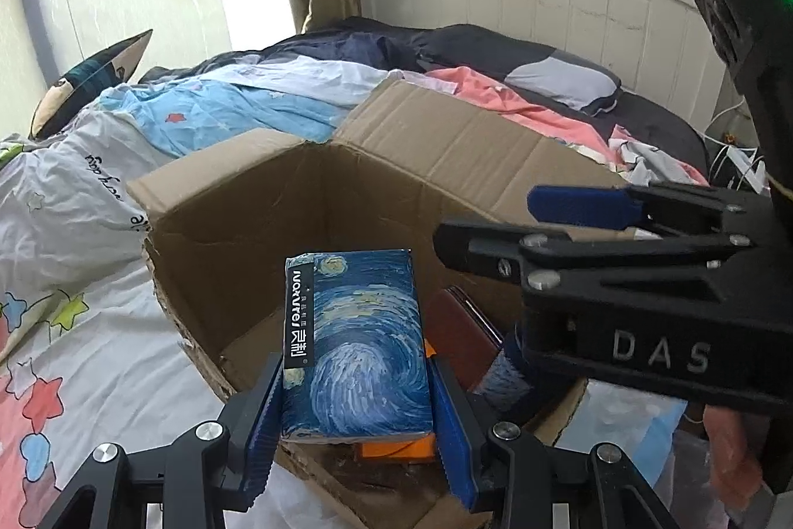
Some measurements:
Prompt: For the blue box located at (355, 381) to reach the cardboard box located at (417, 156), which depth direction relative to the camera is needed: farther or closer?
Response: farther

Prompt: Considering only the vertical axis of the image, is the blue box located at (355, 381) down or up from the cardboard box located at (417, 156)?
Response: down

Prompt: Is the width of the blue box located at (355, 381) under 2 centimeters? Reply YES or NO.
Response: NO

